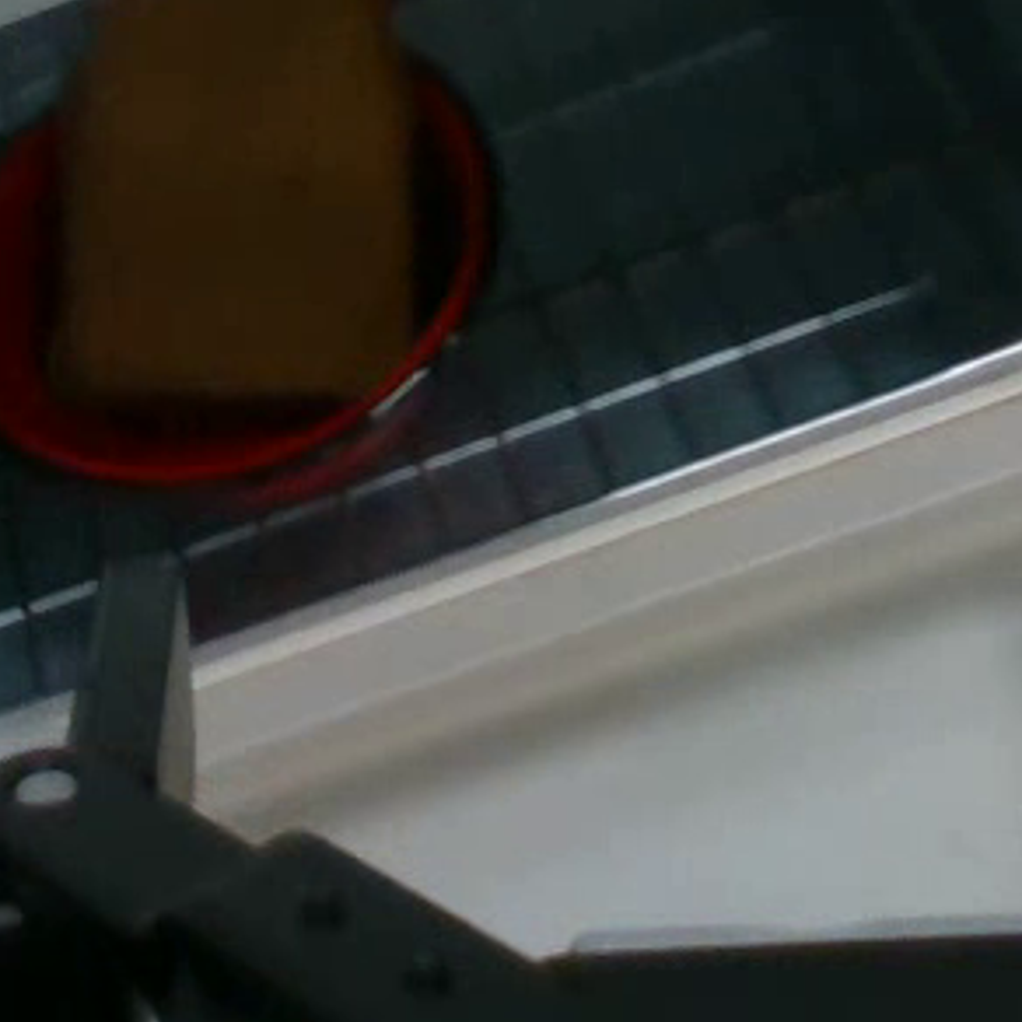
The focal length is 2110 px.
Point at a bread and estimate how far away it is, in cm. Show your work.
Pixel: (236, 110)
Opposite edges: (64, 166), (411, 166)
Size in the image = 411 - 64 = 347 px
True size ≈ 10.1 cm
Depth = focal length × true size / size in the image = 2110 × 10.1 / 347 = 61.4 cm
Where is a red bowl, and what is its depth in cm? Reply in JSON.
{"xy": [8, 239], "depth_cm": 63.0}
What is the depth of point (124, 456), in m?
0.605
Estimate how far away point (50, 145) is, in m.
0.639
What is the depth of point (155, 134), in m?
0.613
